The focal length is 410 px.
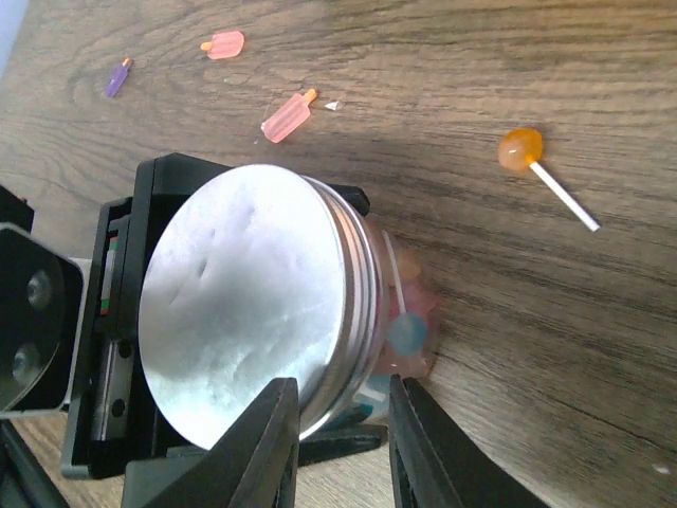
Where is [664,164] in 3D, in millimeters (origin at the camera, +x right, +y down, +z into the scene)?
(102, -28, 127)

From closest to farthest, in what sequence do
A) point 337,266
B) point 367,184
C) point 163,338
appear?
point 337,266 → point 163,338 → point 367,184

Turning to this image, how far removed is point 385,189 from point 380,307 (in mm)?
80

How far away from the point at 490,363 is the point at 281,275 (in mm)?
81

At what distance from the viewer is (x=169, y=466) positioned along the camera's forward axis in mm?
119

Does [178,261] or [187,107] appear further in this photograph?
[187,107]

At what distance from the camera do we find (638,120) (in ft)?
0.437

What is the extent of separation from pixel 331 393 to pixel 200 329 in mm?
45

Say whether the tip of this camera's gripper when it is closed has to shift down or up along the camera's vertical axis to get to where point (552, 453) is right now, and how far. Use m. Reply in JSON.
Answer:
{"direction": "down", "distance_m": 0.028}

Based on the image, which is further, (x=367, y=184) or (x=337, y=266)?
(x=367, y=184)

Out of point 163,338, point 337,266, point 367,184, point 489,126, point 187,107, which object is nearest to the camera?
point 337,266

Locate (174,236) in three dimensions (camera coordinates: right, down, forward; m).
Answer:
(-0.054, -0.006, 0.138)

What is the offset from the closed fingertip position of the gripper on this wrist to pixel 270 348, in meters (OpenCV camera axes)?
(-0.019, -0.009, 0.014)

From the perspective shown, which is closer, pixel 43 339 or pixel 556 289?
pixel 43 339

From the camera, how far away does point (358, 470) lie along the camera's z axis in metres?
0.159

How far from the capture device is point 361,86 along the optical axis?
0.199 m

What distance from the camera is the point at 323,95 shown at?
0.211 meters

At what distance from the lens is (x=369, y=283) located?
111mm

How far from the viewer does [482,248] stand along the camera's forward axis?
0.152 metres

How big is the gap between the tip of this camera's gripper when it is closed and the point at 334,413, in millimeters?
16

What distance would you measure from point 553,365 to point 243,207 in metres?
0.111

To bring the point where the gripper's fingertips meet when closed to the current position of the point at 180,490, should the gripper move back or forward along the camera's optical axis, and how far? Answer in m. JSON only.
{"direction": "back", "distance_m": 0.042}

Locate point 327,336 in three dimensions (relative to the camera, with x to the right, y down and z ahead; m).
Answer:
(-0.002, 0.020, 0.102)

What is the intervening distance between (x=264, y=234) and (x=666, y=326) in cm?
12.0

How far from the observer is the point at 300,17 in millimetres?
233

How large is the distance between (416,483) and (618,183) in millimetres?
117

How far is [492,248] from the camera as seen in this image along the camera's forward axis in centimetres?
15.0
